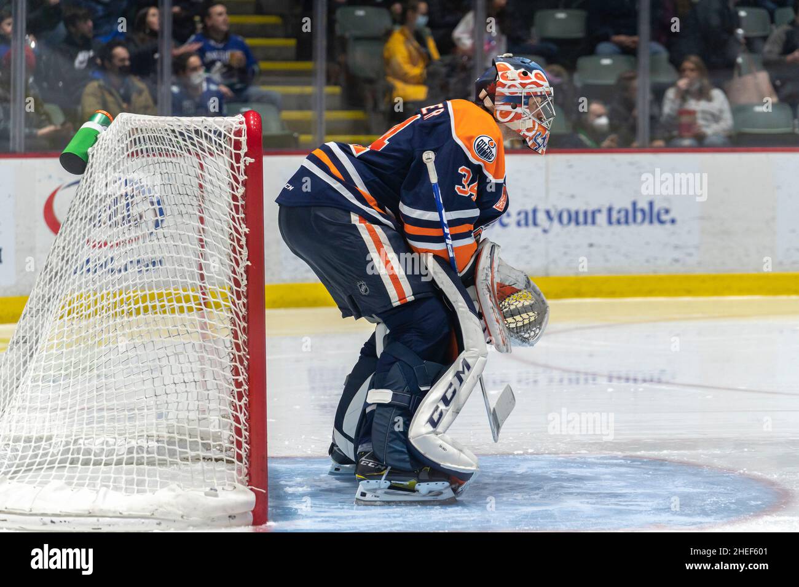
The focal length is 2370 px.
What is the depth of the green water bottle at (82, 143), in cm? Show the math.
Endpoints: (103, 110), (68, 172)
True size ≈ 19.8 cm
Apparent size = √((103 - 68)² + (172 - 110)²) = 71 px
Depth = focal length · true size / apparent size = 2370 · 19.8 / 71 = 660.9 cm
